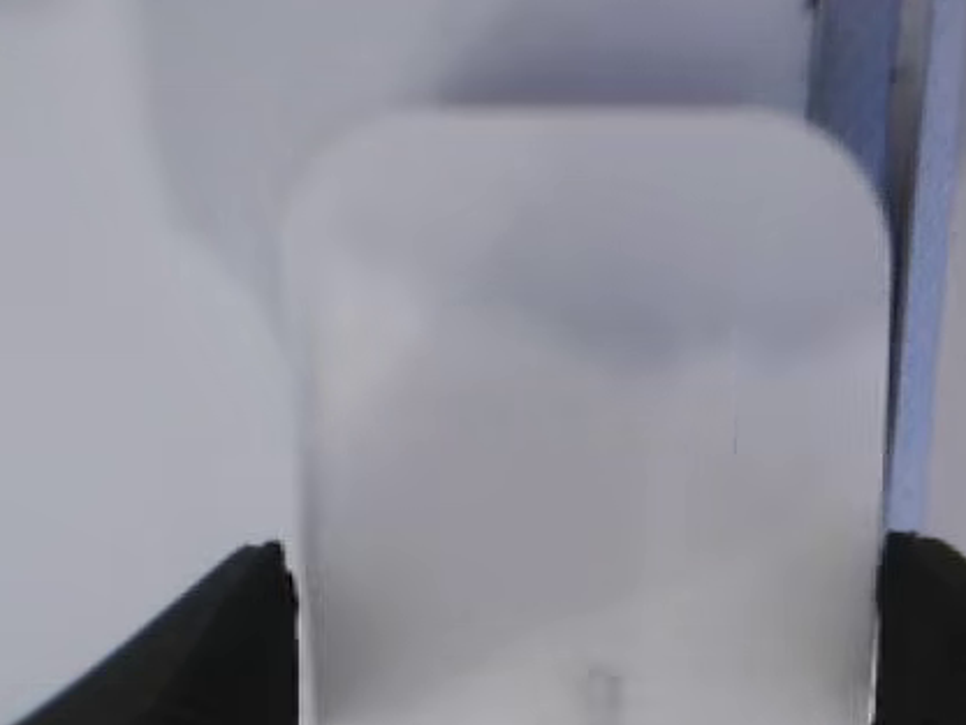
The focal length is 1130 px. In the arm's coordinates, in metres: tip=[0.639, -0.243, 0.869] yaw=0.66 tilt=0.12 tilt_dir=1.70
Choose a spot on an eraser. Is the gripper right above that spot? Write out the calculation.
Eraser: at (589, 374)
Going straight down, the gripper lands at: (581, 603)
Error right in the picture ≈ 0.000 m
Error up in the picture ≈ 0.025 m
Picture right, in the arm's axes = (cos(yaw), sin(yaw)) = (cos(0.66), sin(0.66)) = (0.790, 0.613)
Picture up, in the arm's axes = (-sin(yaw), cos(yaw)) = (-0.613, 0.790)
Move = error right × picture right + error up × picture up = 0.000 × (0.790, 0.613) + 0.025 × (-0.613, 0.790) = (-0.015, 0.020) m
Target = tip + move = (0.639, -0.243) + (-0.015, 0.020) = (0.624, -0.223) m
Length of the move = √((-0.015)² + 0.020²) = 0.025 m
Lined up (within 0.02 m)? 0.025 ≥ 0.02, so no
